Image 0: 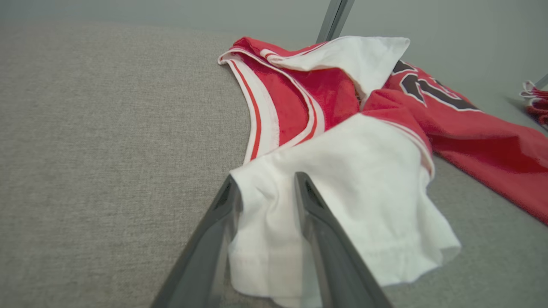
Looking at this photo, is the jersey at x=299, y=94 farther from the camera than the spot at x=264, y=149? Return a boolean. true
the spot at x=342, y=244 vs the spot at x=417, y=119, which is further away the spot at x=417, y=119
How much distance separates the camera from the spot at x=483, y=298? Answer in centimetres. 12.2 cm
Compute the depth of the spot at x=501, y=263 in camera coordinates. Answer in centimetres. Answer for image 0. 13.7 cm
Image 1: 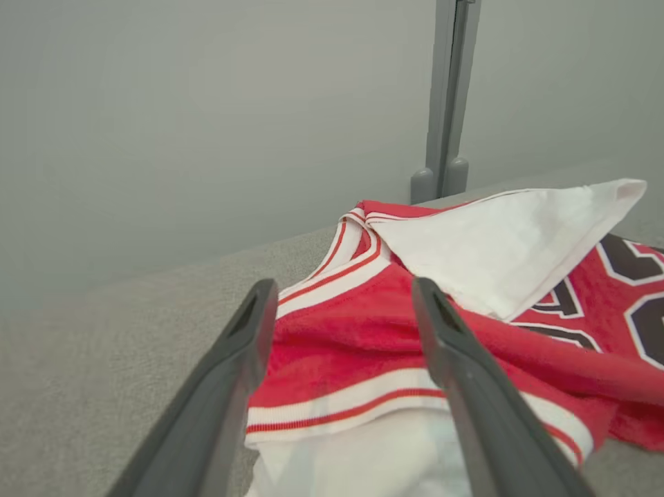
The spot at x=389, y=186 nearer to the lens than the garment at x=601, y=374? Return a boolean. false
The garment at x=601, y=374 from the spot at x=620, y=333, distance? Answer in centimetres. 5.9 cm
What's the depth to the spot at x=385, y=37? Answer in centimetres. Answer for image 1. 44.7 cm
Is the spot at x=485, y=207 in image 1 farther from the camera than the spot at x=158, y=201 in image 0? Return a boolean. true
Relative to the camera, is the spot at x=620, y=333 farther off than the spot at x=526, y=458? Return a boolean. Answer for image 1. true
